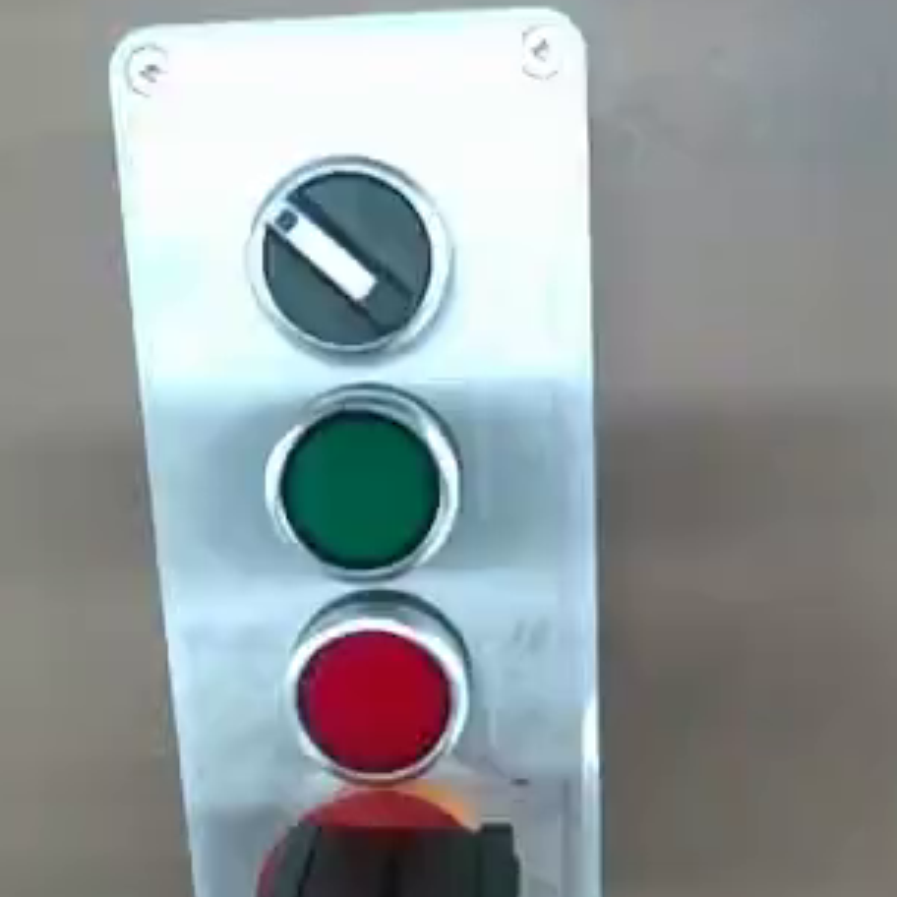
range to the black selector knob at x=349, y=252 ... 6.3 inches
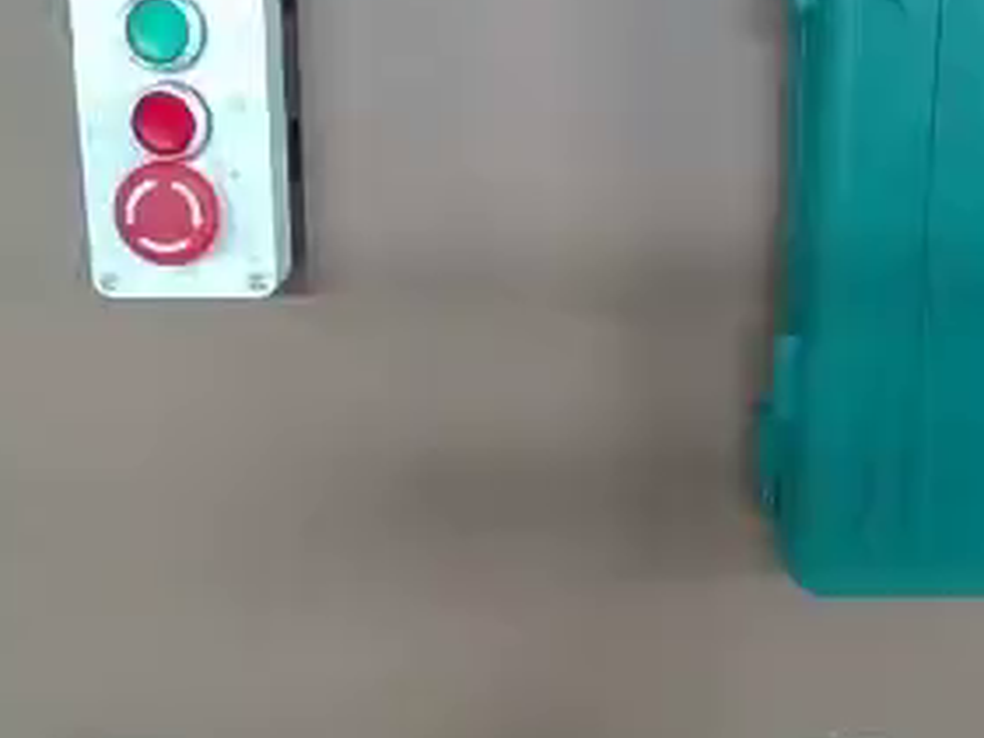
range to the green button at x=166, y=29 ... 19.2 inches
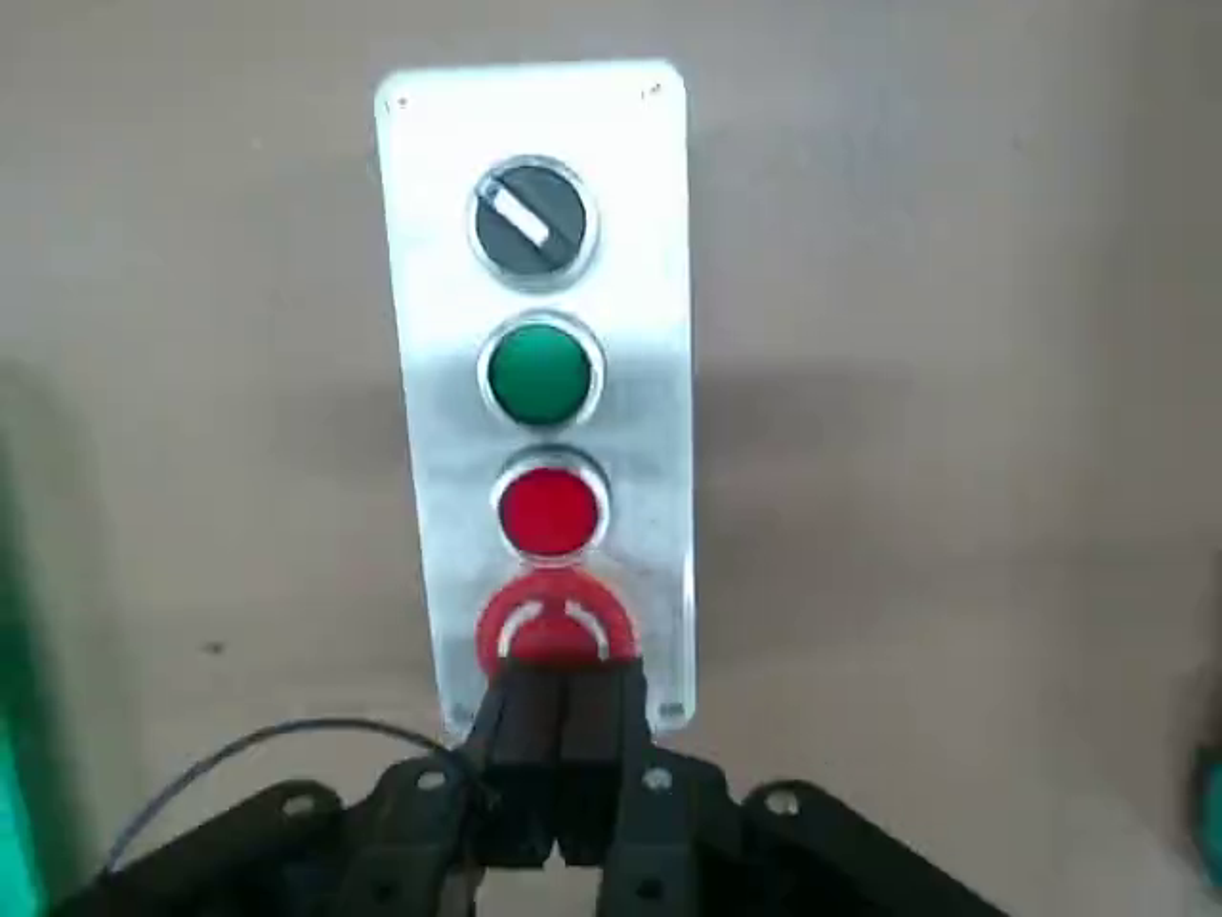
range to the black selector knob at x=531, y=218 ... 6.3 inches
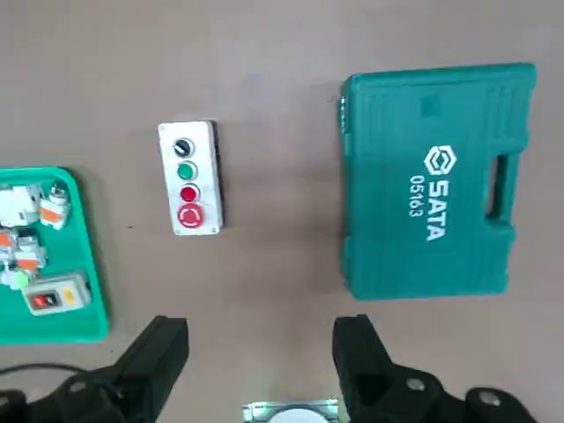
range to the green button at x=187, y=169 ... 19.2 inches
